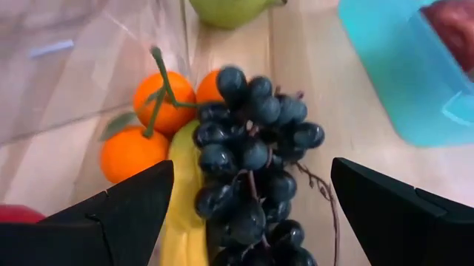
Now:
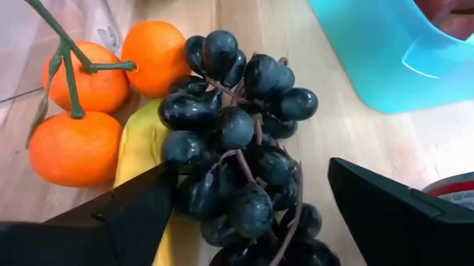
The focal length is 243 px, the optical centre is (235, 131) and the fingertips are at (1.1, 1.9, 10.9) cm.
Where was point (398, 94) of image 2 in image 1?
[432, 133]
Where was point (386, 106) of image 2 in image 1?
[420, 140]
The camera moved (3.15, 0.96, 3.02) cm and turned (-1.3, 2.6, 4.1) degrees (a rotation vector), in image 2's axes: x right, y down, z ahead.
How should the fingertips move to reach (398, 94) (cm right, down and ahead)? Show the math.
In image 1: (432, 133)
Lens distortion: small
Without the rotation = (432, 133) rotated by (1.3, -2.6, -4.1) degrees = (414, 114)
Shift in y = 114 - 94 = 20 px
Pixels from centre = 114 - 131 = -17 px
Depth = (focal length · move down - pixels from centre · move ahead) / shift = (243 · 0.96 - (-17) · 3.02) / 20 = (233.28 - (-51.34)) / 20 = 284.62 / 20 = 14.2 cm
Right of the camera = (x - centre x) · depth / focal length = (398 - 235) · 14.2 / 243 = 9.5 cm
Down from the camera = (y - centre y) · depth / focal length = (94 - 131) · 14.2 / 243 = -2.2 cm
Offset = (right, down, depth) - fingertips = (9.5, -2.2, 14.2) - (1.1, 1.9, 10.9) = (8.4, -4.1, 3.3) cm
Between the fingers? no
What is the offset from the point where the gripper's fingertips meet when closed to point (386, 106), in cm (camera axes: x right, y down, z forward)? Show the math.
In image 1: (420, 140)
Lens distortion: small
Without the rotation = (420, 140) rotated by (1.3, -2.6, -4.1) degrees = (403, 122)
Shift in x = 403 - 386 = 17 px
Pixels from centre = 403 - 235 = 168 px
Depth = (focal length · move right - pixels from centre · move ahead) / shift = (243 · 3.15 - 168 · 3.02) / 17 = (765.45 - 507.36) / 17 = 258.09 / 17 = 15.2 cm
Right of the camera ≈ 9.6 cm
Down from the camera ≈ -1.6 cm
Offset = (right, down, depth) - fingertips = (9.6, -1.6, 15.2) - (1.1, 1.9, 10.9) = (8.5, -3.5, 4.3) cm
Between the fingers? no
